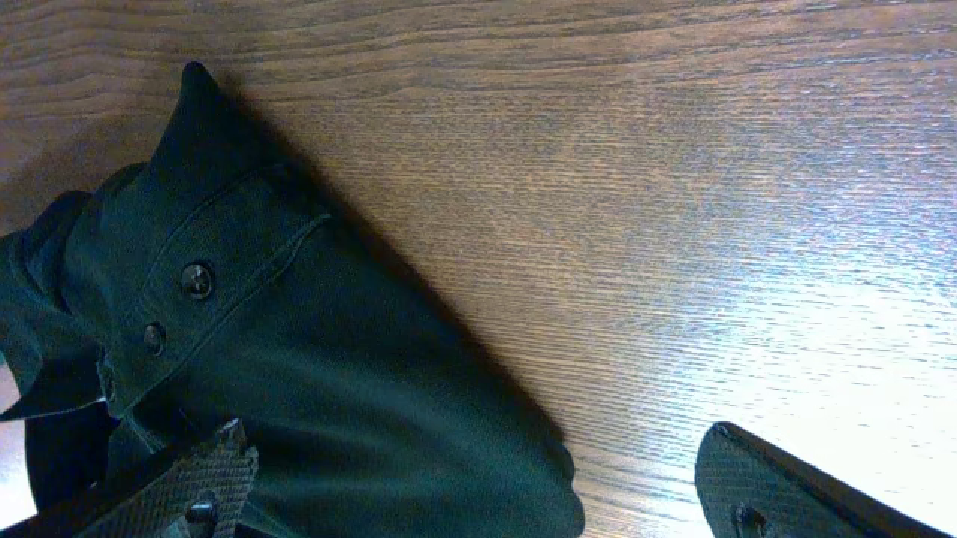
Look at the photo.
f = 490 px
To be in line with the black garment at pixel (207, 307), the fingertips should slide 9.4 cm to the left.
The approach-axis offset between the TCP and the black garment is 7.6 cm.
